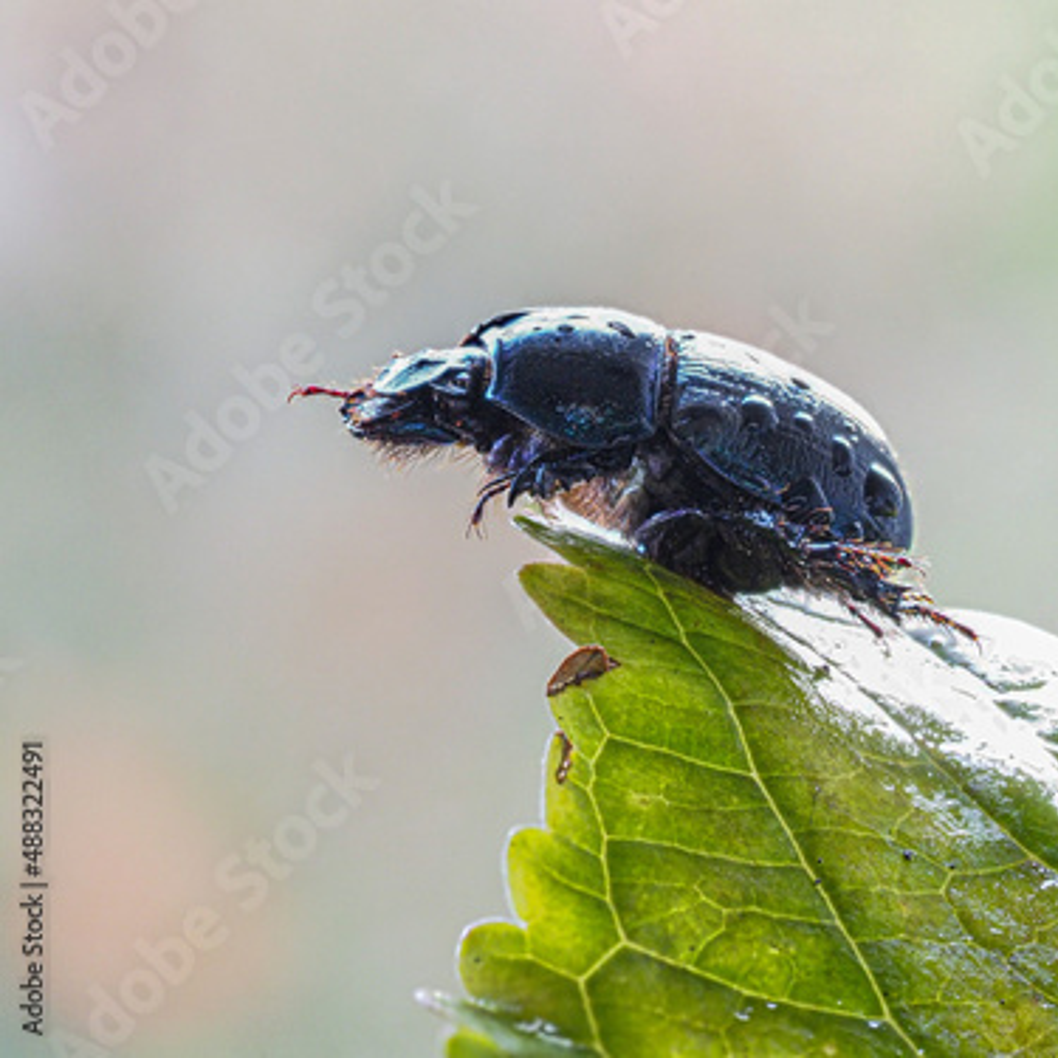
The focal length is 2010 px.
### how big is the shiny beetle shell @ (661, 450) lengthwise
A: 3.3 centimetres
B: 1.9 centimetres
B

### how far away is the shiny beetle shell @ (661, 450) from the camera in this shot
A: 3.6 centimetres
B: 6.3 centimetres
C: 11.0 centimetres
B

